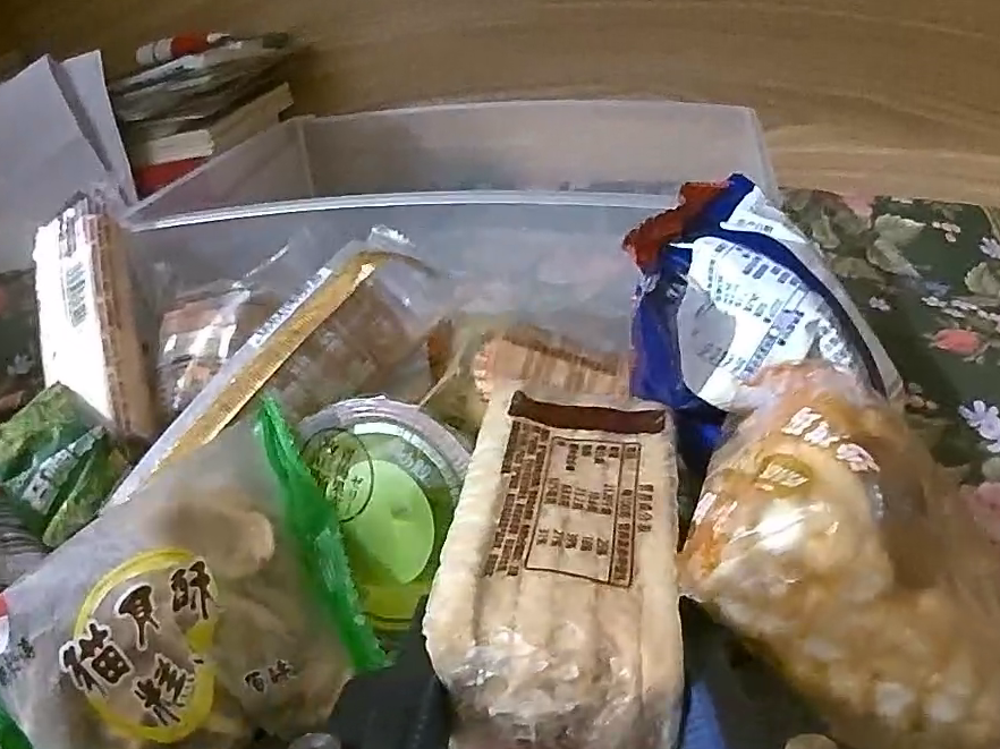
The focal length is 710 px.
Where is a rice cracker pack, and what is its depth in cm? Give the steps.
Position in the image: (565, 584)
Opposite edges: (426, 605), (678, 605)
Size in pixels = 678 - 426 = 252 px
Real size: about 3.7 cm
Distance from the camera = focal length * real size / size in pixels = 710 * 3.7 / 252 = 10.4 cm
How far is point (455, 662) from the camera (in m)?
0.095
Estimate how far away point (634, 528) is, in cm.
11.5
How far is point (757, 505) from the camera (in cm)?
10.0
